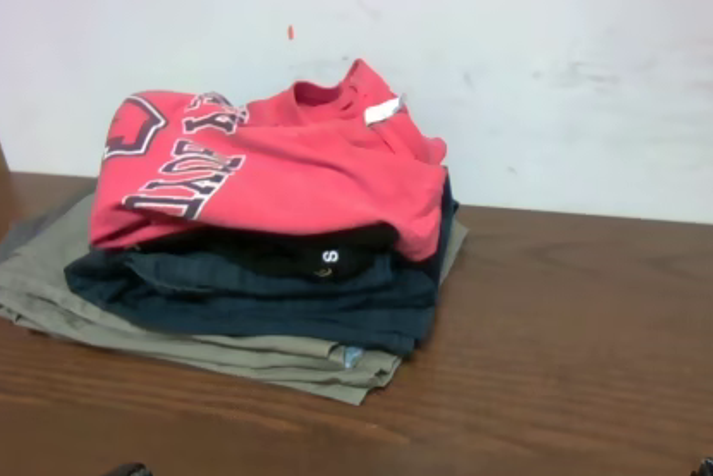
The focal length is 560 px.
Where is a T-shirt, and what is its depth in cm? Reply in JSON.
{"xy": [280, 165], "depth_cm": 35.9}
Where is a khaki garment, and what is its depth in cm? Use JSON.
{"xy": [30, 298], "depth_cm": 37.5}
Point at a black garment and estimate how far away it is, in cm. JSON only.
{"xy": [189, 292], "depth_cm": 34.9}
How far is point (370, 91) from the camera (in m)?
0.440
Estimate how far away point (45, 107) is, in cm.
60.7
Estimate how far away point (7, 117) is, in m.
0.618
